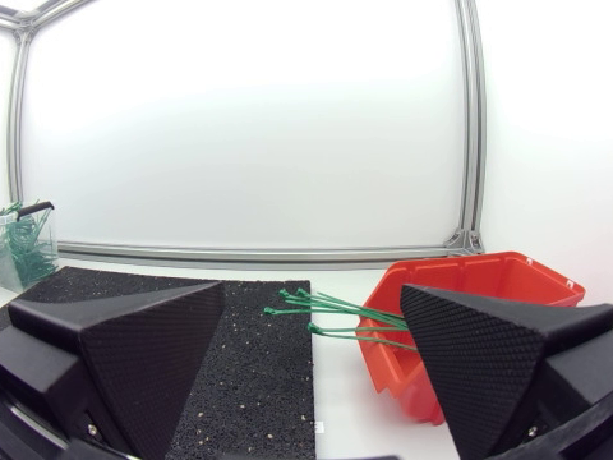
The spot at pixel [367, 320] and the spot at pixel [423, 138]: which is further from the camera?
spot at pixel [423, 138]

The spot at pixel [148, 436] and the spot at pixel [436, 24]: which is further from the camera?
spot at pixel [436, 24]

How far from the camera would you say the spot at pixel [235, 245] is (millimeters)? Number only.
648

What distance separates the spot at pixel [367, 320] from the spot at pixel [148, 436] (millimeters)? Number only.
272

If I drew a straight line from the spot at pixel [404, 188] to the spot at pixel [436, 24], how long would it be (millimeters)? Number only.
408

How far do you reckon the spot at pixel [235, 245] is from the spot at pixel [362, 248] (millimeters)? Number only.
284

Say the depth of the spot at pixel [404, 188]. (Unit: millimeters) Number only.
614

